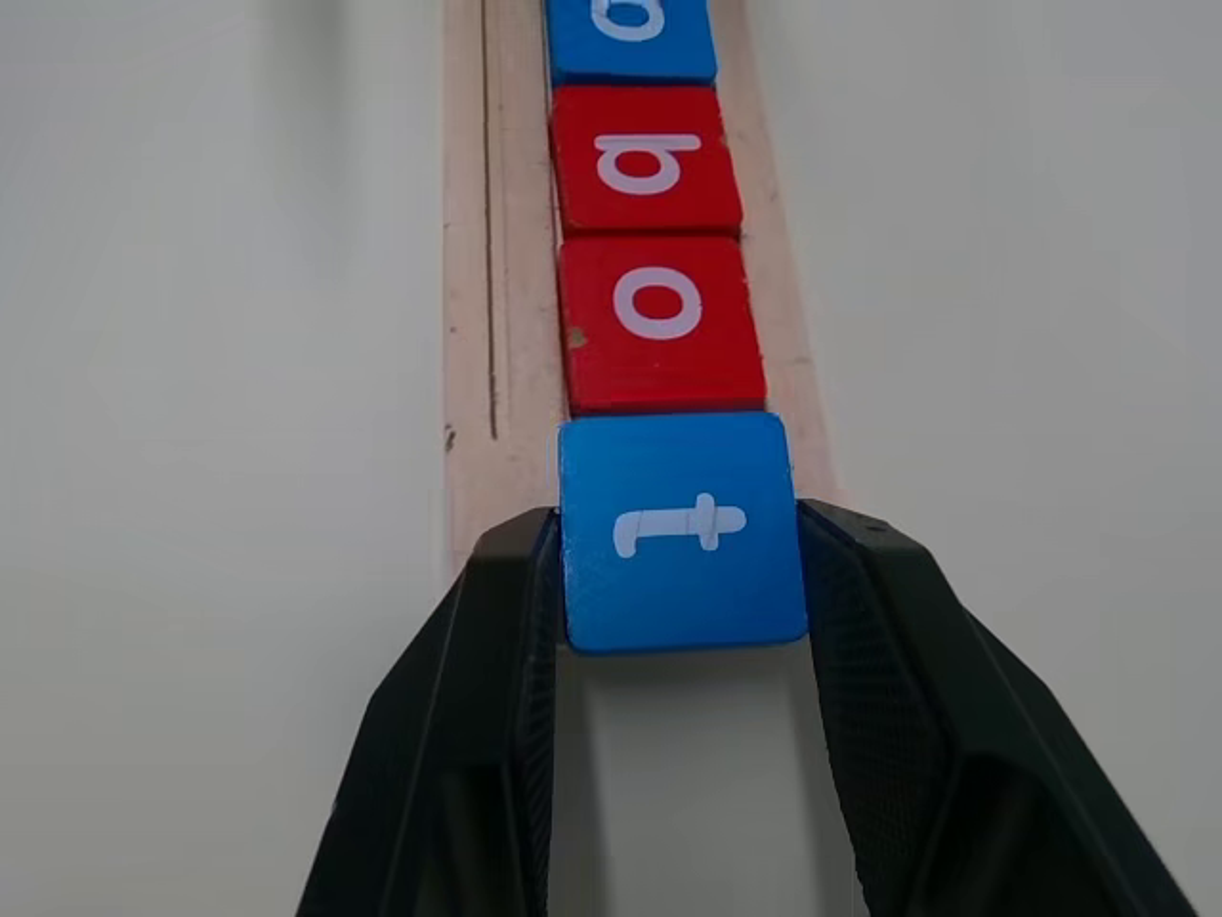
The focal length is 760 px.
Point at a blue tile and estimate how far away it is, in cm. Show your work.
Location: (652, 587)
Endpoints: (561, 538), (795, 523)
Apparent span = sqrt((795 - 561)**2 + (538 - 523)**2) = 234 px
True span ~ 3.0 cm
Depth = focal length * true span / apparent span = 760 * 3.0 / 234 = 9.7 cm
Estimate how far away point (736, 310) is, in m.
0.126
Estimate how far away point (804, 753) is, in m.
0.115
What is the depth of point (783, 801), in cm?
11.2
